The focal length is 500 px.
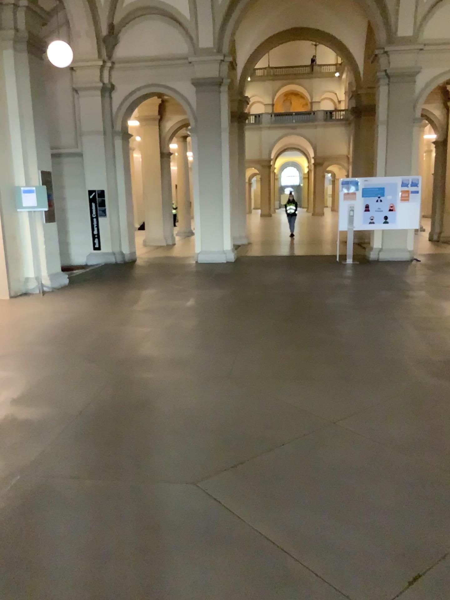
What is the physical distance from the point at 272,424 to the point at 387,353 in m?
1.90

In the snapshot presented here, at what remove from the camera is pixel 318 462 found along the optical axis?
293 centimetres

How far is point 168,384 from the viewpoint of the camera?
4184 mm

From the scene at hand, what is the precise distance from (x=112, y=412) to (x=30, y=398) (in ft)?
2.50

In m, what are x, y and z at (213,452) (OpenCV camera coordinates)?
(-0.07, 0.97, 3.06)

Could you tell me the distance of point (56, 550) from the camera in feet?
7.29

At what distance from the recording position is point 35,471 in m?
2.88

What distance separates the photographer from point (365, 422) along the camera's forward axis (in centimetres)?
344

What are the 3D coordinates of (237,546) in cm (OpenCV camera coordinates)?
(6, 112, 223)

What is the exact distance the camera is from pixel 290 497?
2582 millimetres

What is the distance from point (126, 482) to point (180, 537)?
56cm

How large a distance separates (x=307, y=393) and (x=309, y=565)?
1.89 meters

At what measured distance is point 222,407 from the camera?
146 inches

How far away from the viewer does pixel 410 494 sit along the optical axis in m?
2.60

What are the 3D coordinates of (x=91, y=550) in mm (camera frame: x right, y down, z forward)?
(-587, 1140, 2219)

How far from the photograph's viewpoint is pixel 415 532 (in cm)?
231
